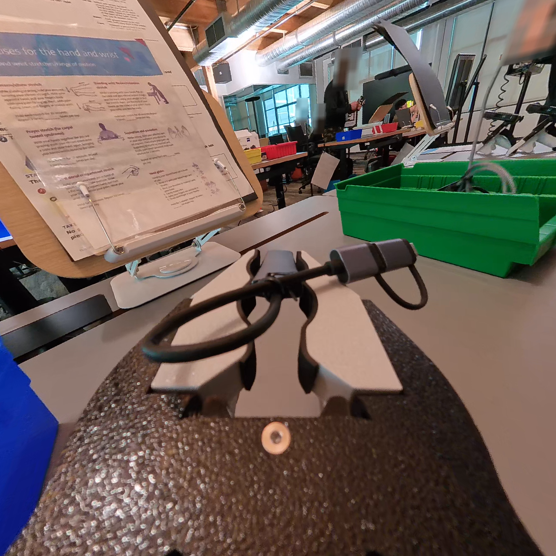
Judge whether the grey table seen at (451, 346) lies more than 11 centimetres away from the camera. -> Yes.
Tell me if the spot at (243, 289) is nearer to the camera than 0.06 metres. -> No.
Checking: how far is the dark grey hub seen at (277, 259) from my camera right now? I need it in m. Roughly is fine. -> 0.12 metres.
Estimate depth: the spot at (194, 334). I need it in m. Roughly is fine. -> 0.08 metres.
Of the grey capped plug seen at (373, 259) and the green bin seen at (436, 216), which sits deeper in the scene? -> The green bin.
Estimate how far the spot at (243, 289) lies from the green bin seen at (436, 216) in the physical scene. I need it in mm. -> 323 millimetres.
